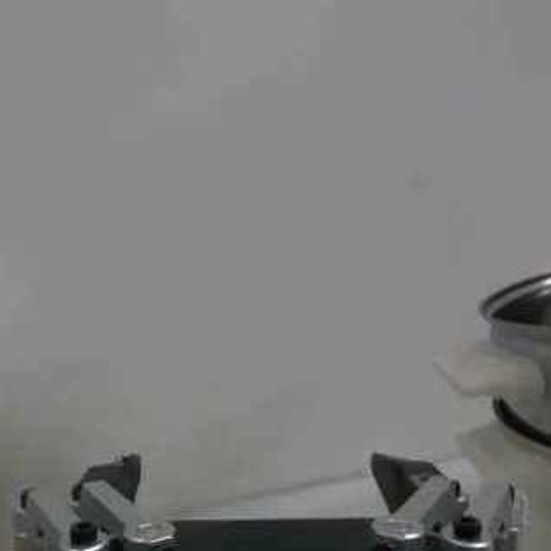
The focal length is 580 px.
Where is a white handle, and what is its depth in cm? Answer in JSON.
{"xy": [481, 370], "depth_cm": 34.1}
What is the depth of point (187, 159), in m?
0.655
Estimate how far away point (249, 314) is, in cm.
67.7
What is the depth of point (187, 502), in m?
0.724
